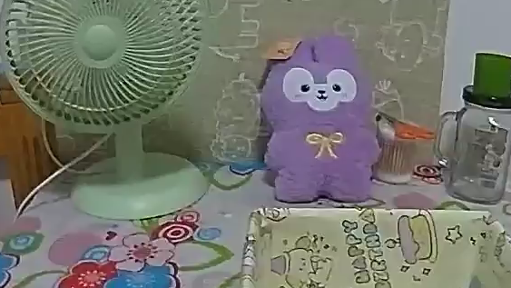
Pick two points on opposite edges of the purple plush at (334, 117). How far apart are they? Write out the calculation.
Real size ≈ 12.9 cm
Edge pixels: (269, 122), (372, 115)
Size in the image = √((372 - 269)² + (122 - 115)²) = 103 px
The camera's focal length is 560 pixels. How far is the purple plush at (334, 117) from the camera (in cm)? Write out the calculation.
Depth = focal length · real size / size in the image = 560 · 12.9 / 103 = 70.1 cm
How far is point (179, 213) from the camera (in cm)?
63.8
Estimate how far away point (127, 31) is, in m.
0.50
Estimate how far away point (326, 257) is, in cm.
44.1
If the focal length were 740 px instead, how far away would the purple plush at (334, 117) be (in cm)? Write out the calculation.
Depth = focal length · real size / size in the image = 740 · 12.9 / 103 = 92.7 cm
